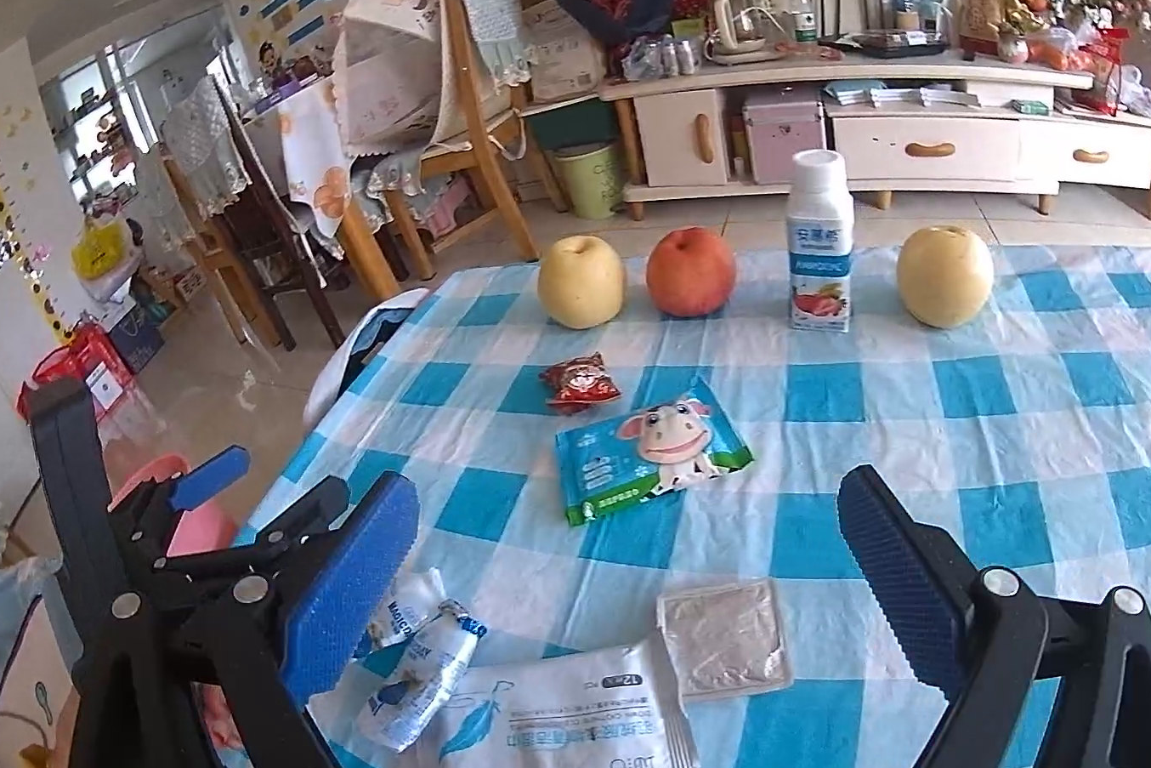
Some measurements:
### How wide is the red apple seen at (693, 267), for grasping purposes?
3.0 in.

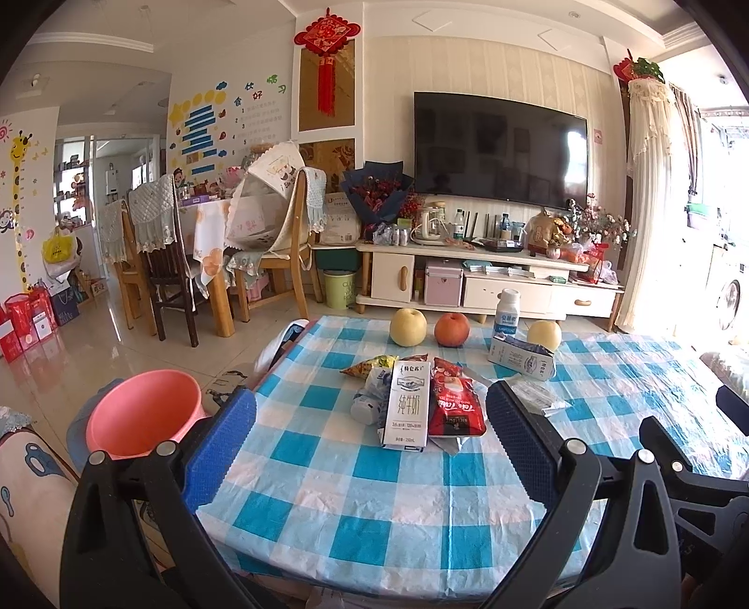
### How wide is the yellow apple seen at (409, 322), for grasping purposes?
3.0 in.

